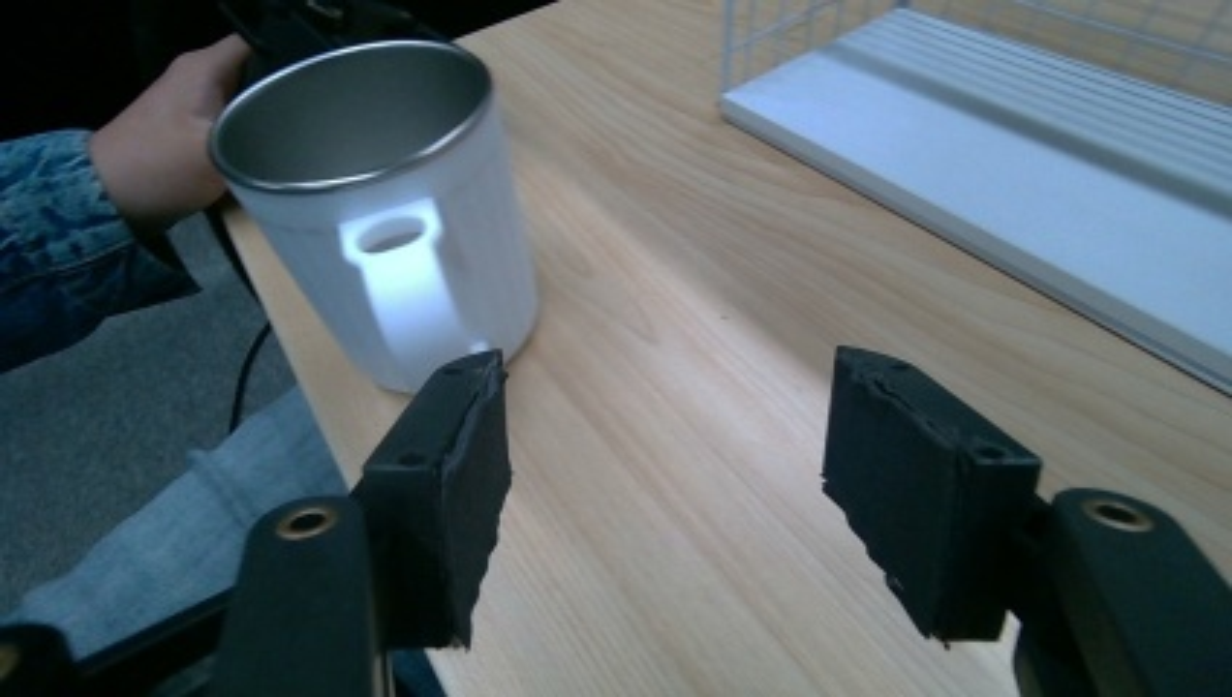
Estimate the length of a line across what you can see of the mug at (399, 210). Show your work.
Actual span ≈ 7.3 cm
Opposite edges: (279, 254), (509, 171)
Apparent span = √((509 - 279)² + (254 - 171)²) = 245 px
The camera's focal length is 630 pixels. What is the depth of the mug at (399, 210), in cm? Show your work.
Depth = focal length · actual span / apparent span = 630 · 7.3 / 245 = 18.8 cm
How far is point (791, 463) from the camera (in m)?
0.214
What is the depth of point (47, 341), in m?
0.313
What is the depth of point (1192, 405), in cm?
21.4
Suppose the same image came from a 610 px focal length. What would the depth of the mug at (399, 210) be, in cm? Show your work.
Depth = focal length · actual span / apparent span = 610 · 7.3 / 245 = 18.2 cm
